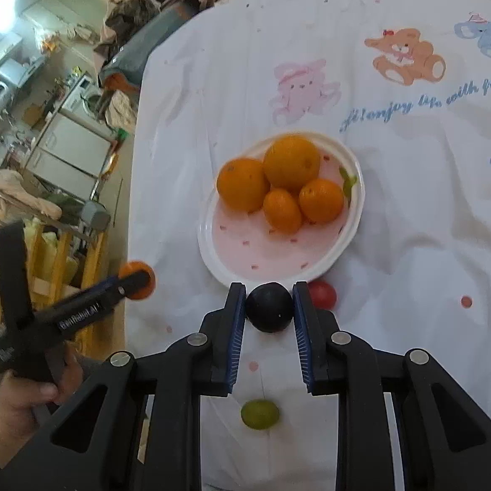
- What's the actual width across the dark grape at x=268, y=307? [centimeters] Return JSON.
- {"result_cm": 2.3}
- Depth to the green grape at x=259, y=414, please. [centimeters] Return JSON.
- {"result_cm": 17.7}
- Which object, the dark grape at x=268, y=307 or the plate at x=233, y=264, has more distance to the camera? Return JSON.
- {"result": "plate"}
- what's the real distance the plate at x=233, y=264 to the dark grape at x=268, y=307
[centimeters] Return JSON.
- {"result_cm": 17.5}
